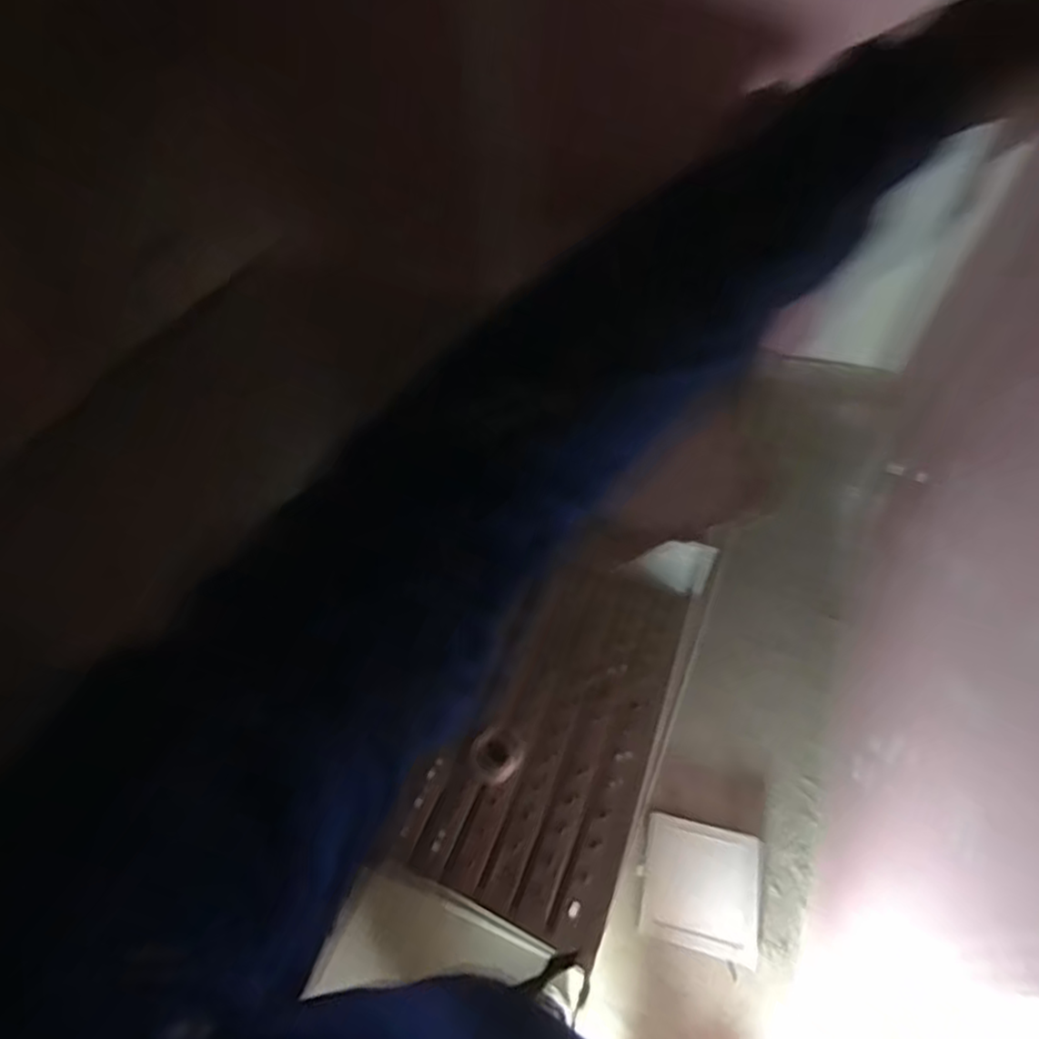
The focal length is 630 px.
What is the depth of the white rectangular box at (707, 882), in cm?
127.4
